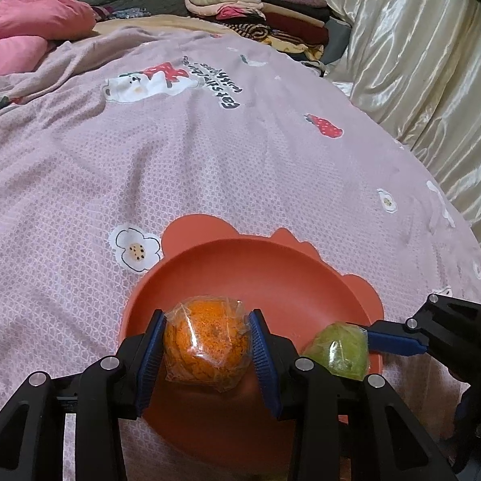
If a strip of tape covers one side edge of the picture far enough to hide the green fruit at (339, 348) but not the plastic-wrapped orange at (207, 346), which edge is it on: right or left?
Answer:
right
If x increases rightward in the image, is the image x of the plastic-wrapped orange at (207, 346) minus the image x of the green fruit at (339, 348) negative or positive?
Answer:
negative
